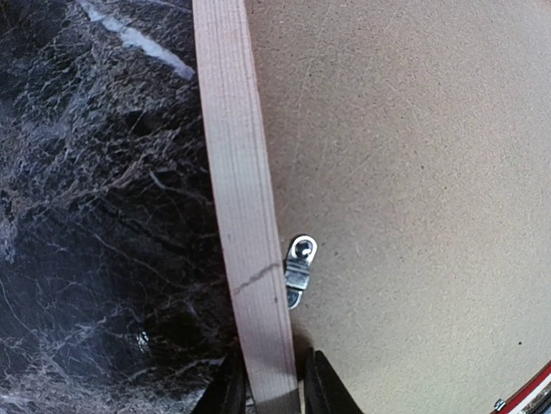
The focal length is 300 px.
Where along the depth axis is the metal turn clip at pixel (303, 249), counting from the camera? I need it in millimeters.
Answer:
95
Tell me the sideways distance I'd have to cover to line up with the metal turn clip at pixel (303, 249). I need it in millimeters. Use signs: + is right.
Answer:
+9
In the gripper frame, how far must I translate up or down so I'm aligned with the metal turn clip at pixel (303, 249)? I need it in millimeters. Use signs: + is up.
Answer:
+36
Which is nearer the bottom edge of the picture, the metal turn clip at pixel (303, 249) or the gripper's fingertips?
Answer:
the gripper's fingertips
